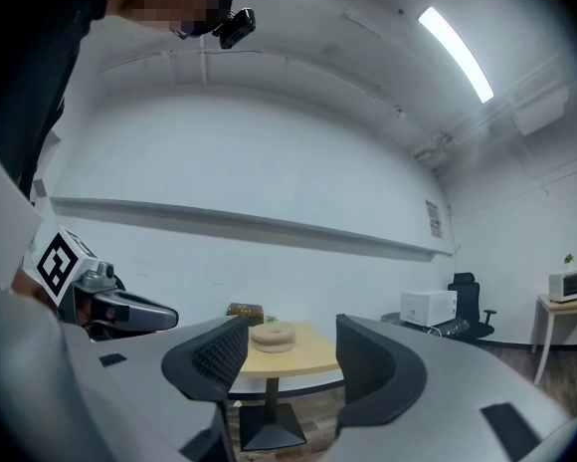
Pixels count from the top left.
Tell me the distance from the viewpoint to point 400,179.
1.72 m

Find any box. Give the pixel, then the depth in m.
243,311, 0.85 m

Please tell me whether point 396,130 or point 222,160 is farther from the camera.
Point 396,130

